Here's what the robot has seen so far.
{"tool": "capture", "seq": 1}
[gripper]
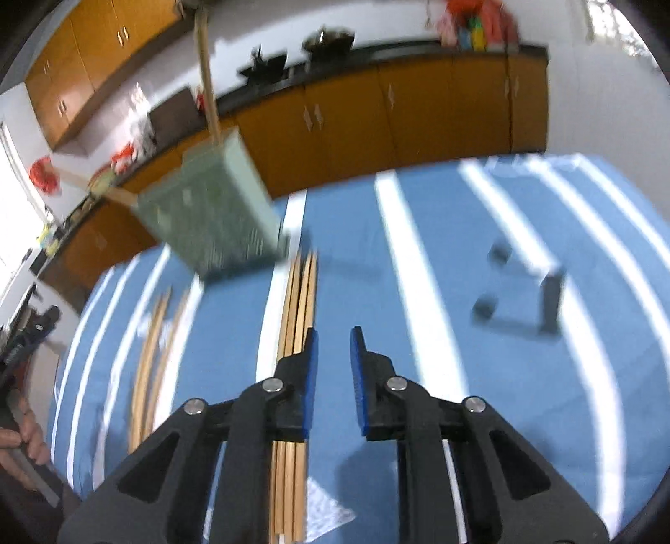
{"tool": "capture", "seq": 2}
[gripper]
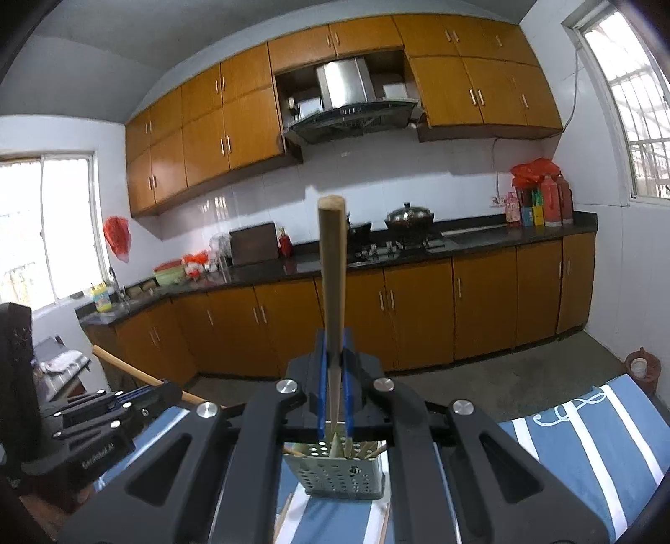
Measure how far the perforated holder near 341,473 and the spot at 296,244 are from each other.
about 1829 millimeters
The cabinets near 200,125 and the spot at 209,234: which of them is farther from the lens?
the spot at 209,234
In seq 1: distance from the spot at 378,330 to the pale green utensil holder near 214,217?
about 190 millimeters
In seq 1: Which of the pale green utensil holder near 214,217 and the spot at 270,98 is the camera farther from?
the spot at 270,98
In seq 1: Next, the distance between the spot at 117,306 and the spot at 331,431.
about 462 millimeters
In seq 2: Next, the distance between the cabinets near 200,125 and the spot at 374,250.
about 1586 millimeters
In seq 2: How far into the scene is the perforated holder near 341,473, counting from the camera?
about 272 millimeters
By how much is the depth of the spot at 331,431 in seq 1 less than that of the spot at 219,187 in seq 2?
1800 millimeters
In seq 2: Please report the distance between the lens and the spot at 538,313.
about 1260 millimeters
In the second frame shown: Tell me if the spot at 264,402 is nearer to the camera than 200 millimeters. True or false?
true
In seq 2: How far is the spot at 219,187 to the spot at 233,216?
about 286 millimeters
